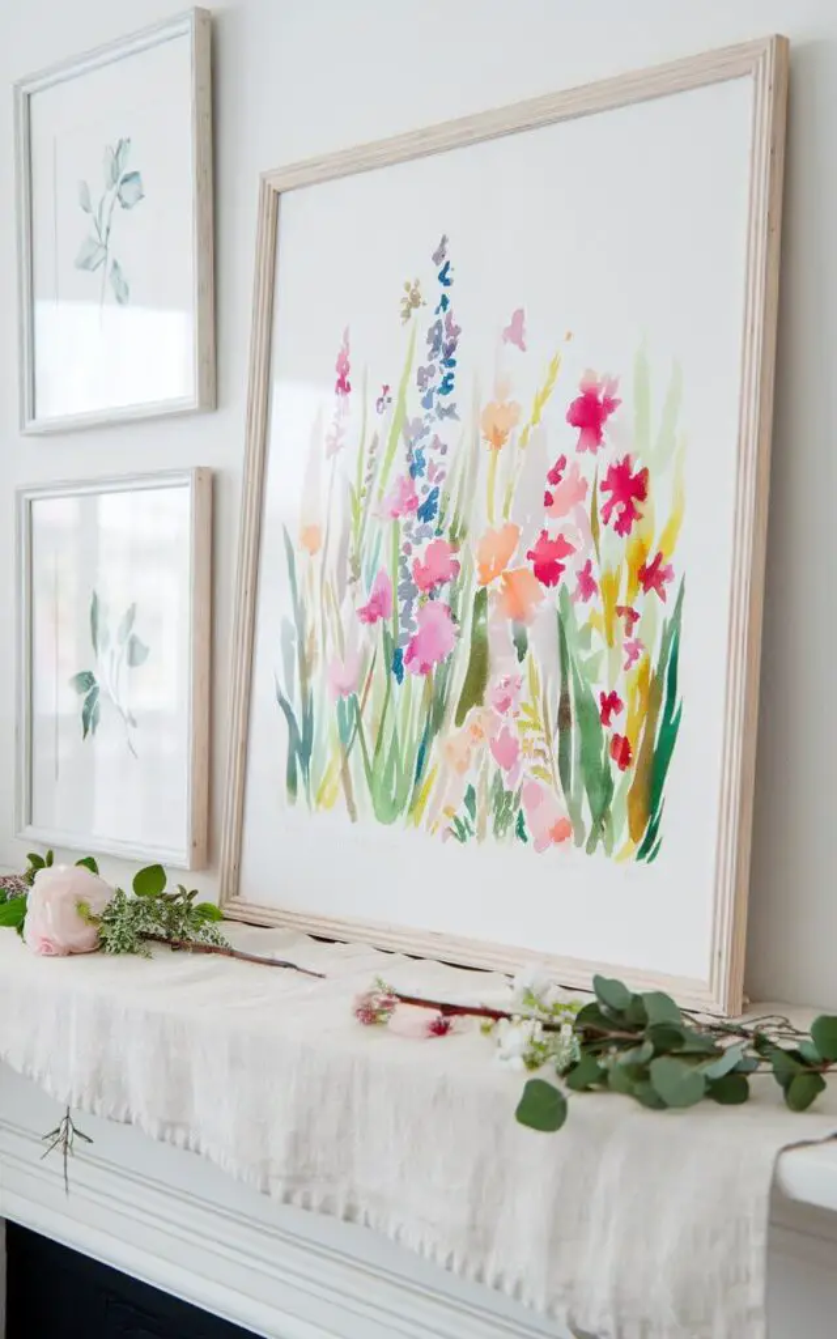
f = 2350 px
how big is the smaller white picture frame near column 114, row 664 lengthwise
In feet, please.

1.1 ft

